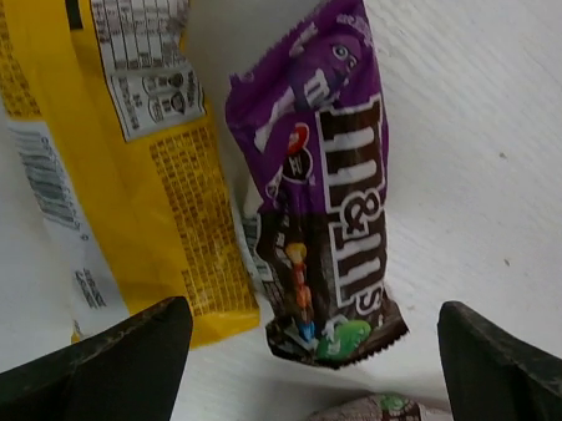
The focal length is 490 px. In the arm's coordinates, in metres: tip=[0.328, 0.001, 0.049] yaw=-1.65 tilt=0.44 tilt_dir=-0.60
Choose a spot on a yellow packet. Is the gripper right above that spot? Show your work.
Yellow packet: pixel (80, 33)
Going straight down, the gripper lands at: (307, 296)
Gap right in the image: about -0.048 m
Gap up in the image: about 0.079 m
Image right, in the arm's axes = (cos(yaw), sin(yaw)) = (cos(-1.65), sin(-1.65)) = (-0.079, -0.997)
Image up, in the arm's axes = (-sin(yaw), cos(yaw)) = (0.997, -0.079)
Move = gap right * image right + gap up * image up = -0.048 * (-0.079, -0.997) + 0.079 * (0.997, -0.079) = (0.083, 0.042) m
New position = tip + move = (0.328, 0.001) + (0.083, 0.042) = (0.411, 0.043) m
Distance to move = sqrt(0.083^2 + 0.042^2) = 0.093 m
Lined up (within 0.02 m)? 0.093 >= 0.02, so no
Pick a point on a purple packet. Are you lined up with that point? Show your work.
Purple packet: pixel (304, 115)
Going straight down, the gripper lands at: (307, 296)
Gap right in the image: about 0.000 m
Gap up in the image: about 0.057 m
Image right, in the arm's axes = (cos(yaw), sin(yaw)) = (cos(-1.65), sin(-1.65)) = (-0.079, -0.997)
Image up, in the arm's axes = (-sin(yaw), cos(yaw)) = (0.997, -0.079)
Move = gap right * image right + gap up * image up = 0.000 * (-0.079, -0.997) + 0.057 * (0.997, -0.079) = (0.057, -0.005) m
New position = tip + move = (0.328, 0.001) + (0.057, -0.005) = (0.385, -0.004) m
Distance to move = sqrt(0.057^2 + (-0.005)^2) = 0.057 m
Lined up (within 0.02 m)? 0.057 >= 0.02, so no
